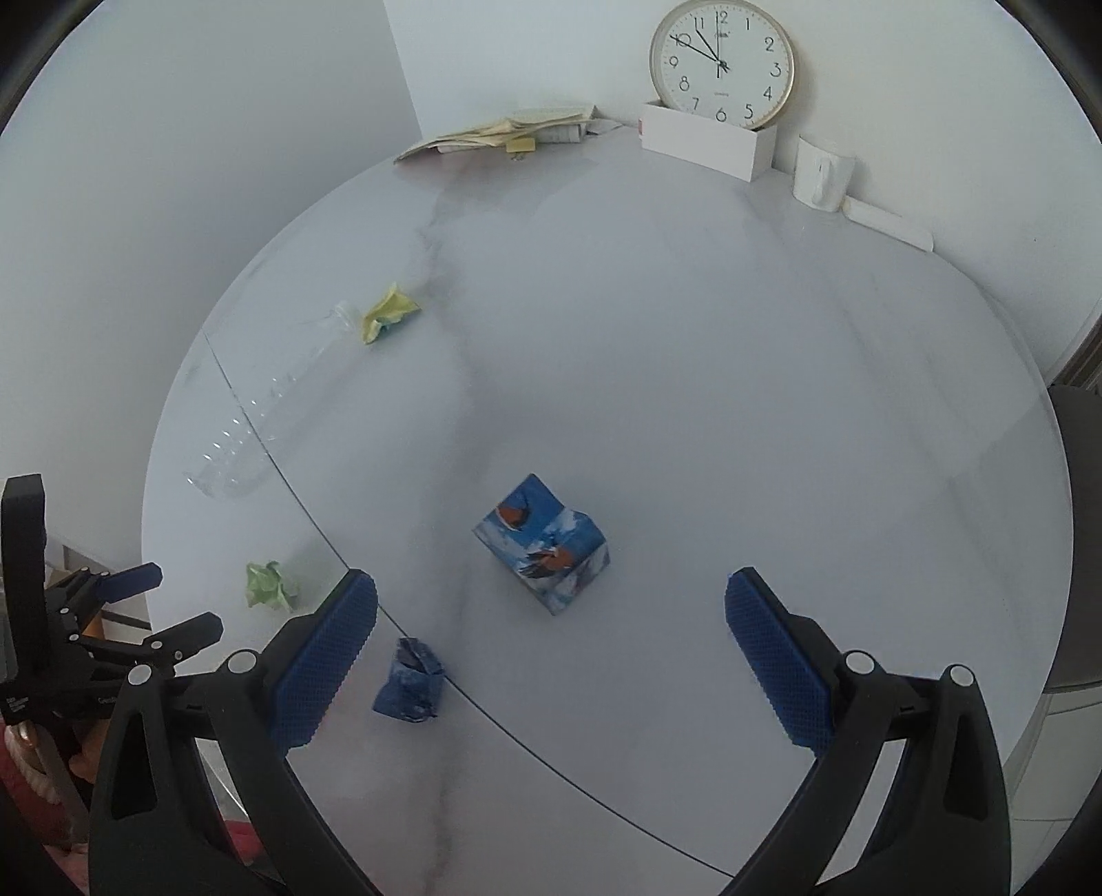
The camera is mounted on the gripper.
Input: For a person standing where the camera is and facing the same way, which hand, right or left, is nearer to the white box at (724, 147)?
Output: right
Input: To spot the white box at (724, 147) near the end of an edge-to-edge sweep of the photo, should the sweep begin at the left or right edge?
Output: left
